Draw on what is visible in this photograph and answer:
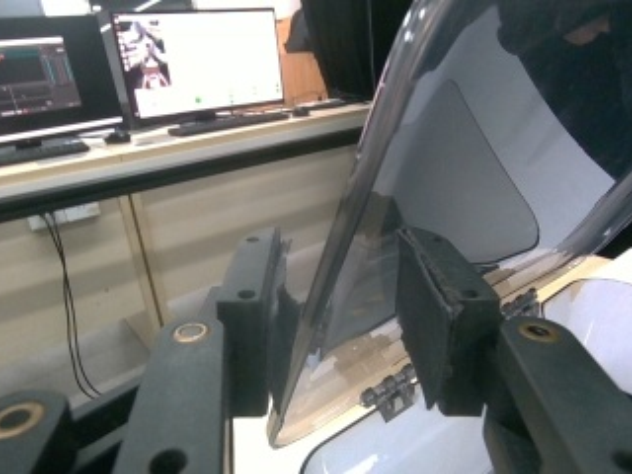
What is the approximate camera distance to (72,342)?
1195mm

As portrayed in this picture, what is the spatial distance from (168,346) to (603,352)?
290mm

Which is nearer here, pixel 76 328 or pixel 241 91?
pixel 76 328

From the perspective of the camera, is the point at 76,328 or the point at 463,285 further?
the point at 76,328

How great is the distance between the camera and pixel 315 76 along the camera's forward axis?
6.565 ft

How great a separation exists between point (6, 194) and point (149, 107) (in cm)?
79.2

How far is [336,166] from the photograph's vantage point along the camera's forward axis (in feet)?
5.381

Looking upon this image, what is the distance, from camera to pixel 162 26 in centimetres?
141.2

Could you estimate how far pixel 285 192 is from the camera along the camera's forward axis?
1.535 m

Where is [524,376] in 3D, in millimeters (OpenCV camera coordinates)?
(30, 20, 64)

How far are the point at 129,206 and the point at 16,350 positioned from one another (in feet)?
1.594

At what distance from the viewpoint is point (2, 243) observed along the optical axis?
103.1 centimetres

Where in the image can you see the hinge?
(388, 392)

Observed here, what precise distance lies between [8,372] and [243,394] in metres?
1.770

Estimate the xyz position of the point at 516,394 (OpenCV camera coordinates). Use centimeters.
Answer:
(3.0, 2.4, 6.5)

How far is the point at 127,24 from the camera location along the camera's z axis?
53.38 inches

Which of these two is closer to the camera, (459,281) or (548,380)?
(548,380)

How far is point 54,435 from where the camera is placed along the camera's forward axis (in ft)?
0.174
